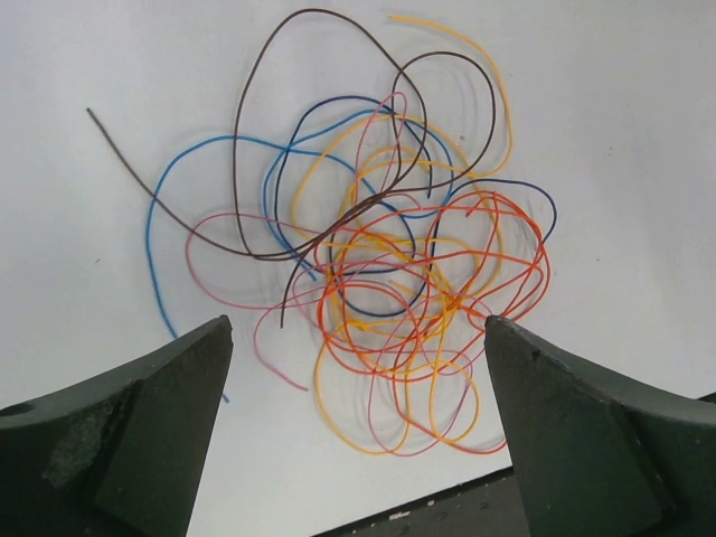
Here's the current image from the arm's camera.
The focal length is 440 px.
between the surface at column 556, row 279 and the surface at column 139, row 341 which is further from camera surface at column 556, row 279
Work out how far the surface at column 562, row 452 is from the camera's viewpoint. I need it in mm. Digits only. 93
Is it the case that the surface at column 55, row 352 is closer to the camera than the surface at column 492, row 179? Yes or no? Yes.
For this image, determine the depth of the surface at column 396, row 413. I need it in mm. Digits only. 311
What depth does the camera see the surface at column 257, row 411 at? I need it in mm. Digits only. 290
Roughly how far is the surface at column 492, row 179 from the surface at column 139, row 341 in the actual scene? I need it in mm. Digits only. 263
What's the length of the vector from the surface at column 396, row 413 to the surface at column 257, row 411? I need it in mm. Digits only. 96
